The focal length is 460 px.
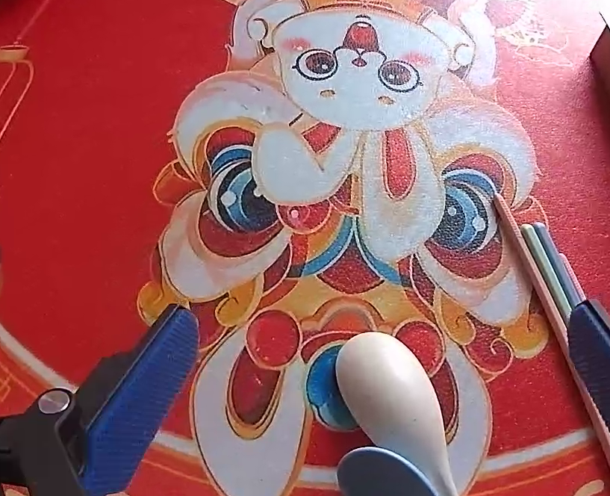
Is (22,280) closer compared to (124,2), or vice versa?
(22,280)

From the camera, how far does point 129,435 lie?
8.6 cm

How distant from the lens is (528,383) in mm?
193

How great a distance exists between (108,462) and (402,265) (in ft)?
0.556

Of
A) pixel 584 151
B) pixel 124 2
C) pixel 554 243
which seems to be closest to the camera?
pixel 554 243

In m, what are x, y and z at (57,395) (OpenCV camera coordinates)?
(-0.049, 0.030, 0.079)

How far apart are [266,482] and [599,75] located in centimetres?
34.9

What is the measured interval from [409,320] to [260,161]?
113 millimetres

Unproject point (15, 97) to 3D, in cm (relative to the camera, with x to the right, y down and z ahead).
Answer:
(-20.7, -9.2, 26.3)

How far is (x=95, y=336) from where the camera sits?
0.662ft

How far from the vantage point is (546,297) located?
0.205m

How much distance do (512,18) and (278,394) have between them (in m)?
0.322

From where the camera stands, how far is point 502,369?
19.6 cm

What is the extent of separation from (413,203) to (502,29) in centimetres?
18.2

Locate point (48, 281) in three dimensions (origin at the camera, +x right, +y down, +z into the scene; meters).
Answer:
(-0.133, 0.022, 0.212)

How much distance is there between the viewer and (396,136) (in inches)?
9.93

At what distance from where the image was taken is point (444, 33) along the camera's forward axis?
293 millimetres

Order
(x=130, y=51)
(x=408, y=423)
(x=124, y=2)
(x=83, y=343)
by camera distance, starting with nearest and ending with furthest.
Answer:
(x=408, y=423) → (x=83, y=343) → (x=130, y=51) → (x=124, y=2)

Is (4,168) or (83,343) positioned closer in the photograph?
(83,343)

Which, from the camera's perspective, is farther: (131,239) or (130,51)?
(130,51)

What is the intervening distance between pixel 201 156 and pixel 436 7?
0.706 feet

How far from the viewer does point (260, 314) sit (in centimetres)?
20.9

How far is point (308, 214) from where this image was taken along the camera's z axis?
0.231 metres
